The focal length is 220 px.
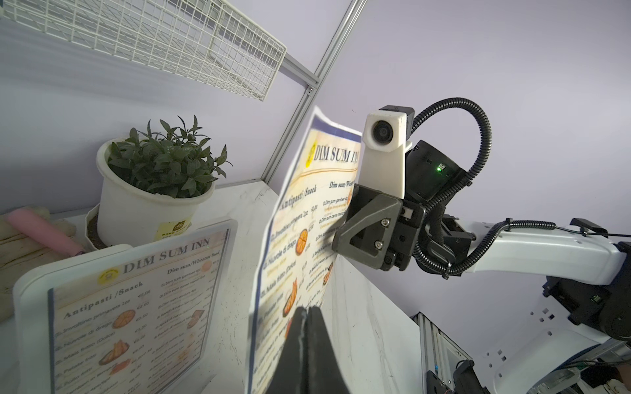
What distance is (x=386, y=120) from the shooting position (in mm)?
197

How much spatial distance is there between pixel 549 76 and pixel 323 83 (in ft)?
1.95

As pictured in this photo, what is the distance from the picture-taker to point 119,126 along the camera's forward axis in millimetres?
379

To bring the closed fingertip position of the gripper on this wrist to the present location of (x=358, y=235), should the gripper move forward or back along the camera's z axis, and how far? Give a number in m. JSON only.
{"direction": "forward", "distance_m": 0.123}

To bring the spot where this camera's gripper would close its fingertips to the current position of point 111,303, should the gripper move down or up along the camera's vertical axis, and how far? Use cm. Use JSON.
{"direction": "down", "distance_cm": 2.9}

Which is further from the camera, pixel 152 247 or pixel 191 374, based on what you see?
pixel 191 374

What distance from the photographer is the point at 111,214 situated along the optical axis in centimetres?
33.6

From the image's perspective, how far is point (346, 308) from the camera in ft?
1.89

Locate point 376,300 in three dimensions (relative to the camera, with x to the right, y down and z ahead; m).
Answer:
(0.201, 0.304, 0.673)

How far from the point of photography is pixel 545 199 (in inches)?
22.76

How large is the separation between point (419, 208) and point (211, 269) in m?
0.24

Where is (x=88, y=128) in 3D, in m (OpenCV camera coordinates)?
(-0.349, -0.096, 0.346)

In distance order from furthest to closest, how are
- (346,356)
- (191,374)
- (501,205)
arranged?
1. (501,205)
2. (346,356)
3. (191,374)

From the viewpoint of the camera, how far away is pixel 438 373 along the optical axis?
57.6 cm

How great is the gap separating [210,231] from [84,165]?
1.038 ft

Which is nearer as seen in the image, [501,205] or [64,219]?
[64,219]

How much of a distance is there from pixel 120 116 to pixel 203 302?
328mm

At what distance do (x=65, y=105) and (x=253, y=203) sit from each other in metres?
0.45

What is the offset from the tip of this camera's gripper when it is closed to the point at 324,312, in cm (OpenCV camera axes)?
(3.3, 21.3, 43.1)

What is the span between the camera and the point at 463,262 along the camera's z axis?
11.35 inches

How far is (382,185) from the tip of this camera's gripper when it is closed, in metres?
0.16

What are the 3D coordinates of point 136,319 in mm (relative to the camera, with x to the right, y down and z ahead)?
(-156, 106, 198)

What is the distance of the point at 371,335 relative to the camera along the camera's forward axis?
21.74 inches

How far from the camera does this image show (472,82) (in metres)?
0.60

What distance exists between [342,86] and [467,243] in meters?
0.62

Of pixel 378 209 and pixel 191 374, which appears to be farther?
pixel 191 374

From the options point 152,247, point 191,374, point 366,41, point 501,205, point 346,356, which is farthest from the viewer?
point 366,41
